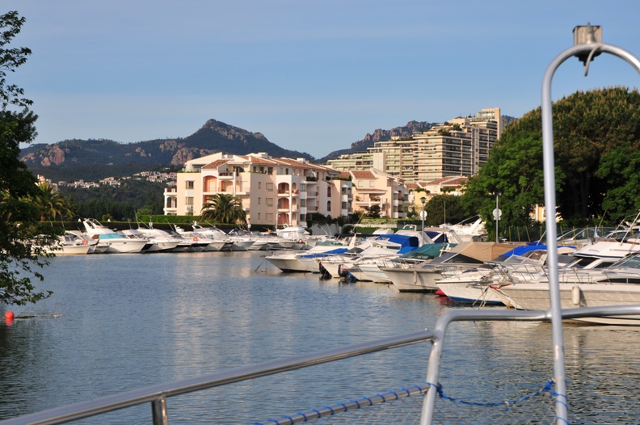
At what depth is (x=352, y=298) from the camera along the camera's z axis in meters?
39.2

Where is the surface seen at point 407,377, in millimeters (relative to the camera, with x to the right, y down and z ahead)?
(1816, 3424, 18531)

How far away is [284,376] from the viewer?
18750mm

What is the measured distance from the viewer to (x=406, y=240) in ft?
174

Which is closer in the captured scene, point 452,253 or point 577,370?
point 577,370

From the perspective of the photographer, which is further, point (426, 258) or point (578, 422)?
point (426, 258)

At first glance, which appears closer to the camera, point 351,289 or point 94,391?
point 94,391

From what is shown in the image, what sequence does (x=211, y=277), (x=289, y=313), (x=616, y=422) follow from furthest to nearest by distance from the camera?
1. (x=211, y=277)
2. (x=289, y=313)
3. (x=616, y=422)

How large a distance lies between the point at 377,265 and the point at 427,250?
3.13 meters

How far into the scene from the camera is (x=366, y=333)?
89.8 feet

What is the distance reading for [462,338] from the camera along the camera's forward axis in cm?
2494

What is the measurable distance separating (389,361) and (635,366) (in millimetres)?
5578

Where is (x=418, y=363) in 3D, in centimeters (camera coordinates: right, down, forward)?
(221, 341, 2016)

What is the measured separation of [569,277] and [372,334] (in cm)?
643

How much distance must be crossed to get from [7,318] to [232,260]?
4971 centimetres

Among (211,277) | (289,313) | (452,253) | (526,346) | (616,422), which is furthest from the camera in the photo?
(211,277)

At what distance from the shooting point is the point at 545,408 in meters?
9.02

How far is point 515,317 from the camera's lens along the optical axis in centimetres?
553

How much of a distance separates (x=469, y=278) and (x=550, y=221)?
29071mm

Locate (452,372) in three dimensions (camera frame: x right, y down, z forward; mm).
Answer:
(2930, 3518, 19719)

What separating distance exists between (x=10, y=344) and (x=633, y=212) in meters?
49.3

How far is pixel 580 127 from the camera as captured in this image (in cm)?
6712

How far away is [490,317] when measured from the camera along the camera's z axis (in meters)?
5.48
